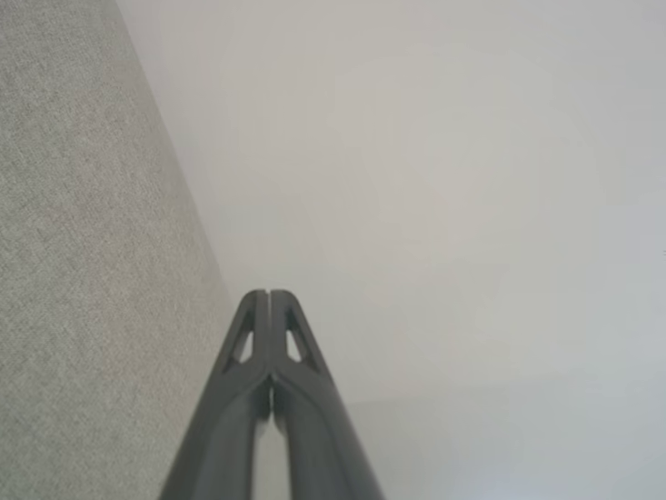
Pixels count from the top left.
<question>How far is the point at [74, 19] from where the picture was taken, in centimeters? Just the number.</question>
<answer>25.3</answer>
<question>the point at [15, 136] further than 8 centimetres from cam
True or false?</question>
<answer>true</answer>
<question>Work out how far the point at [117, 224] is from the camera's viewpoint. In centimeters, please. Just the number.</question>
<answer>25.7</answer>
